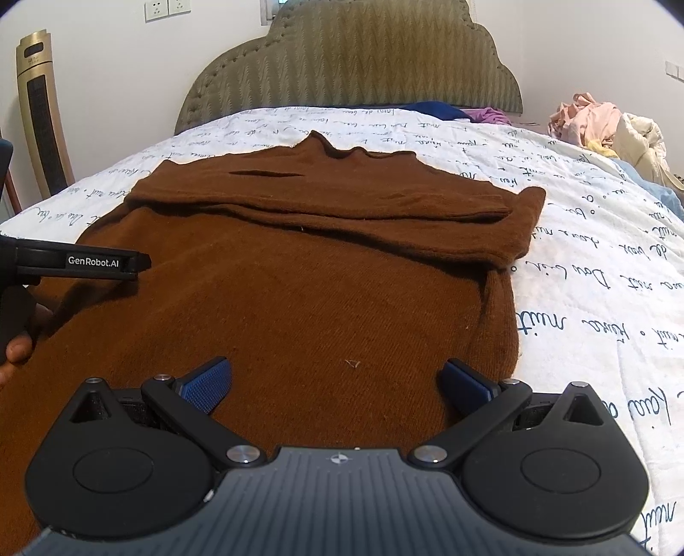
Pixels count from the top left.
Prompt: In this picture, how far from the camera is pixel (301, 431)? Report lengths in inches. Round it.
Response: ~4in

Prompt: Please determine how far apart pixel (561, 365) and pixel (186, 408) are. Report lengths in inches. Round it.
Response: ~7in

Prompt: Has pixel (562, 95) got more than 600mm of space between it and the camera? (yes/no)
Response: Yes

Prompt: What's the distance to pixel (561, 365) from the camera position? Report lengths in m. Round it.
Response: ~0.14m

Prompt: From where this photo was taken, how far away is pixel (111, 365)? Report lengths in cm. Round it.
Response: ~12cm

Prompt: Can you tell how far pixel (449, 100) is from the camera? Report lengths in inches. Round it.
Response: ~57in

